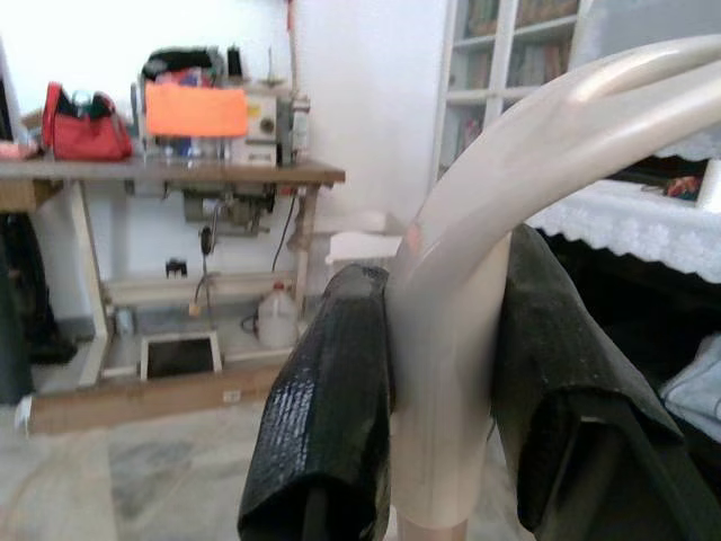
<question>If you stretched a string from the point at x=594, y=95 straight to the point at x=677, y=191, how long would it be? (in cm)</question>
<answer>114.1</answer>
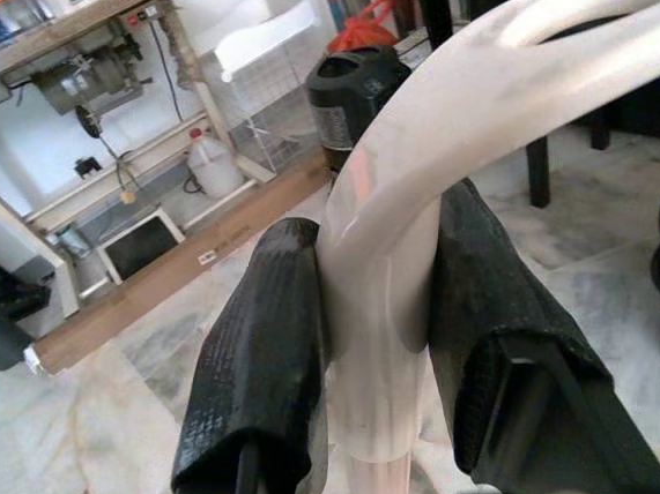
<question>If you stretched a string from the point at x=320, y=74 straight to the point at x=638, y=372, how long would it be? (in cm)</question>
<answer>89.0</answer>
